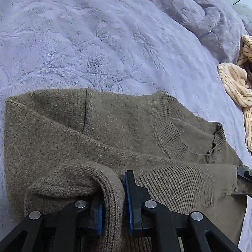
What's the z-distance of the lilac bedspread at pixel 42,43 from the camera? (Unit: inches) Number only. 4.7
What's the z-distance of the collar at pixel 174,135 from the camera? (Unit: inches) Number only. 6.8
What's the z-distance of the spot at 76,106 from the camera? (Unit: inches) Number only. 4.5
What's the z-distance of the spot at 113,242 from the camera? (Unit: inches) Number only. 2.7
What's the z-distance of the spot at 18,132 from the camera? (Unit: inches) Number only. 3.3
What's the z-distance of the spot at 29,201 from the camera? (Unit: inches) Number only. 3.0
